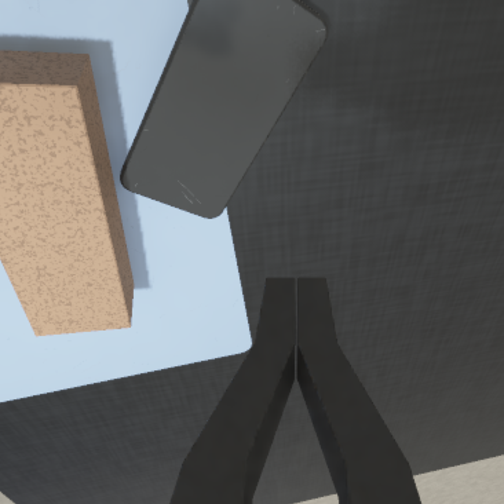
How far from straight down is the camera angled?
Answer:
approximately 42 deg
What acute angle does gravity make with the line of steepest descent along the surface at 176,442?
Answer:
approximately 90 deg
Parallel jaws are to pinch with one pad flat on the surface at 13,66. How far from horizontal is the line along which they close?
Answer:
approximately 0 deg
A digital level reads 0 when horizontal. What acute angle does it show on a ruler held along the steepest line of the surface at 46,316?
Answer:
approximately 0 deg
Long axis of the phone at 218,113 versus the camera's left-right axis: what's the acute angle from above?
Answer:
approximately 61 deg
